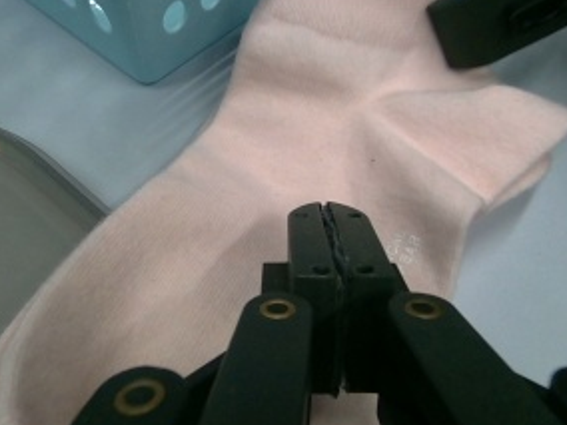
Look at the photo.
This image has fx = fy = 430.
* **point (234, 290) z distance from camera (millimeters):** 97
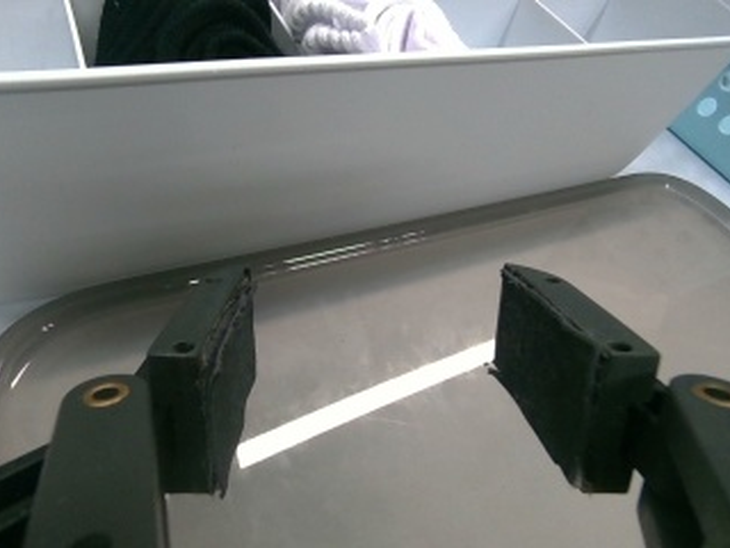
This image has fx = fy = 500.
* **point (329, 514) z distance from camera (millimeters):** 126
